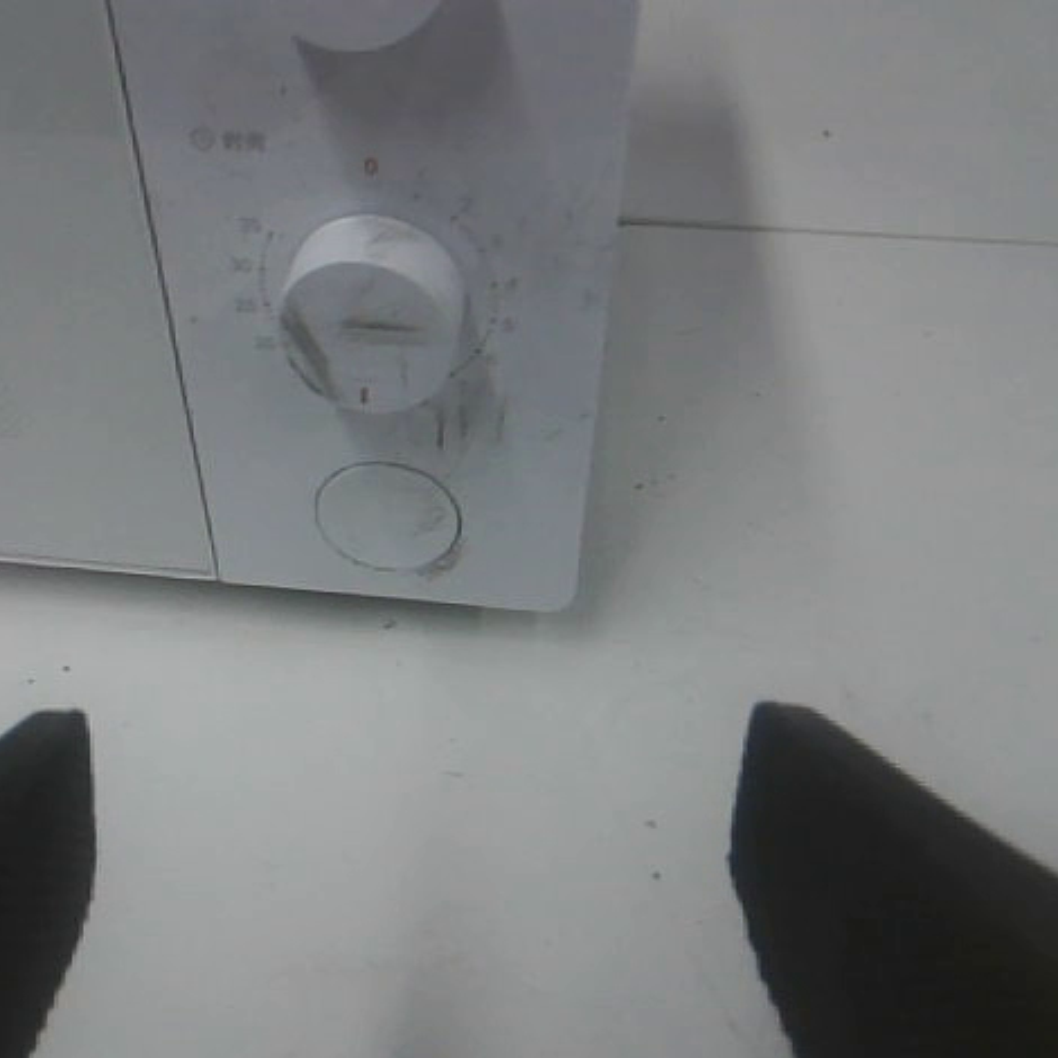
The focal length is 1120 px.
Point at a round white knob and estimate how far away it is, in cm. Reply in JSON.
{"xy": [372, 305], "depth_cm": 21.3}
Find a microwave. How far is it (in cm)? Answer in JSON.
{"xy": [221, 291], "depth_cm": 23.5}
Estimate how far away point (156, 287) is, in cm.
23.7
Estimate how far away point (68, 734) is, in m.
0.109
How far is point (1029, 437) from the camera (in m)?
0.376
